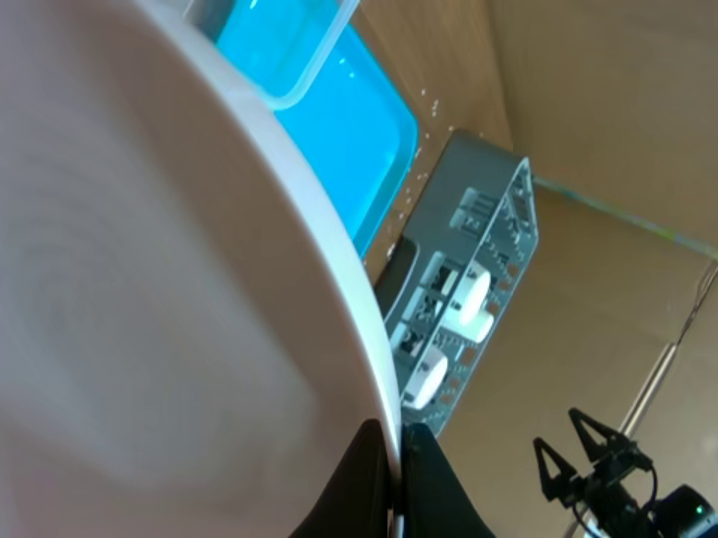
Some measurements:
Which is closer: the spot at (570,305), the spot at (430,363)?
Options: the spot at (430,363) | the spot at (570,305)

the spot at (430,363)

Depth of the spot at (500,377) from the viewer?
Options: 22 in | 91 in | 44 in | 11 in

44 in

what depth is the spot at (398,206) at
Options: 90 in | 24 in | 46 in

24 in

Along the viewing direction, how far away is the spot at (365,147)?
Options: 13 in | 19 in

19 in

Less than 10 in between the lens and the spot at (714,99)?
Options: No | Yes

No

Could you estimate how far the spot at (534,265) is from the camera?
Options: 45 in | 23 in

45 in

